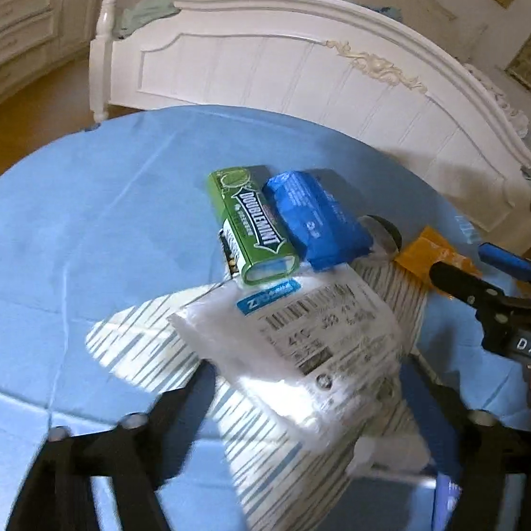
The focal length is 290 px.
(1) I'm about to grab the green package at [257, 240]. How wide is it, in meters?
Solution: About 0.030 m.
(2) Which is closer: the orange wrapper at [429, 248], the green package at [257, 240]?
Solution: The green package.
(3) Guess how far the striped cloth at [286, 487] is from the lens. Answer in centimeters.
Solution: About 11.0 cm.
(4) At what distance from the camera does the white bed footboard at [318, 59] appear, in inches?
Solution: About 26.1 in.
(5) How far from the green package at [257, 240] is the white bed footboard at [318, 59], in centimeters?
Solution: About 82.2 cm.
